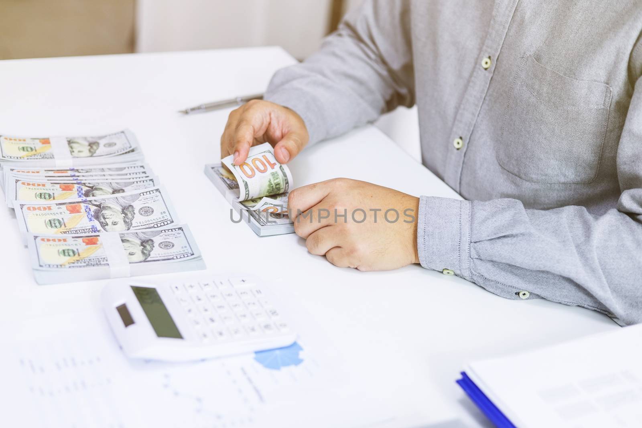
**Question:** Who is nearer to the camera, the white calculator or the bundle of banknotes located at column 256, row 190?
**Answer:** the white calculator

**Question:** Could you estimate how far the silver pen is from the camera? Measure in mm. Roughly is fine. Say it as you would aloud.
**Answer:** one thousand two hundred sixteen millimetres

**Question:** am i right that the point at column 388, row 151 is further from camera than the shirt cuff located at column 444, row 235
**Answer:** yes

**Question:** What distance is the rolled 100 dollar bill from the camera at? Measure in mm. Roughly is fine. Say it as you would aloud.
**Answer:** one thousand seven millimetres

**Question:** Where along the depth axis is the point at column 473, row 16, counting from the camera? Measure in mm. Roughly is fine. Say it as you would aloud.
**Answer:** one thousand one hundred fifty millimetres

